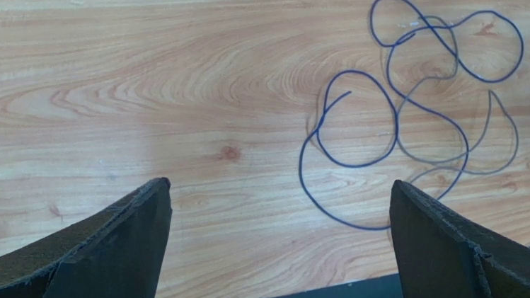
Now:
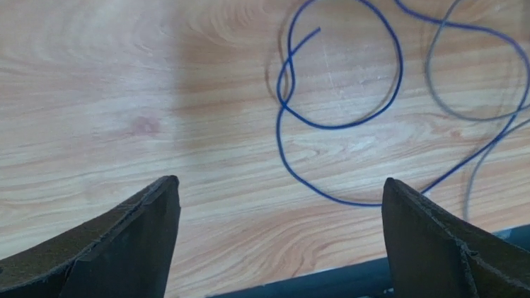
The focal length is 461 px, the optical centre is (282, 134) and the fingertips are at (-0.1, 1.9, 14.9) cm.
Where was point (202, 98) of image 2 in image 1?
[271, 137]
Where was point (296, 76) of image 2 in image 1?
[333, 126]
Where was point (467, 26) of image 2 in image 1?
[442, 103]
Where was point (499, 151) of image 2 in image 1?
[471, 193]
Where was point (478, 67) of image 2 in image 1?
[452, 131]
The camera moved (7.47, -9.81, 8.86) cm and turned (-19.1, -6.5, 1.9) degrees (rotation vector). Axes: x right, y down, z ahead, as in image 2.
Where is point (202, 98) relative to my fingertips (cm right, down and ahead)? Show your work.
Match in image 1: (271, 137)
Lens distortion: small
With the camera's turn undone = (271, 137) rotated by (19.1, 6.5, -1.9) degrees = (322, -23)
Parallax in y = -23 - 98 = -121 px
Pixels from centre = -23 - 134 = -157 px
Depth = (focal length · move down - pixels from centre · move ahead) / parallax = (461 · (-9.81) - (-157) · 8.86) / (-121) = (-4522.41 - (-1391.02)) / (-121) = -3131.39 / (-121) = 25.9 cm
Right of the camera = (x - centre x) · depth / focal length = (202 - 282) · 25.9 / 461 = -4.5 cm
Down from the camera = (y - centre y) · depth / focal length = (98 - 134) · 25.9 / 461 = -2.0 cm
Offset = (right, down, depth) - fingertips = (-4.5, -2.0, 25.9) - (-0.1, 1.9, 14.9) = (-4.4, -3.9, 11.0) cm
Between the fingers? no
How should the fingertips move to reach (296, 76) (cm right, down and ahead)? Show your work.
Match in image 1: (333, 126)
Lens distortion: small
With the camera's turn undone = (333, 126) rotated by (19.1, 6.5, -1.9) degrees = (390, -39)
Parallax in y = -39 - 76 = -115 px
Pixels from centre = -39 - 134 = -173 px
Depth = (focal length · move down - pixels from centre · move ahead) / parallax = (461 · (-9.81) - (-173) · 8.86) / (-115) = (-4522.41 - (-1532.78)) / (-115) = -2989.63 / (-115) = 26.0 cm
Right of the camera = (x - centre x) · depth / focal length = (296 - 282) · 26.0 / 461 = 0.8 cm
Down from the camera = (y - centre y) · depth / focal length = (76 - 134) · 26.0 / 461 = -3.3 cm
Offset = (right, down, depth) - fingertips = (0.8, -3.3, 26.0) - (-0.1, 1.9, 14.9) = (0.9, -5.2, 11.1) cm
Between the fingers? no
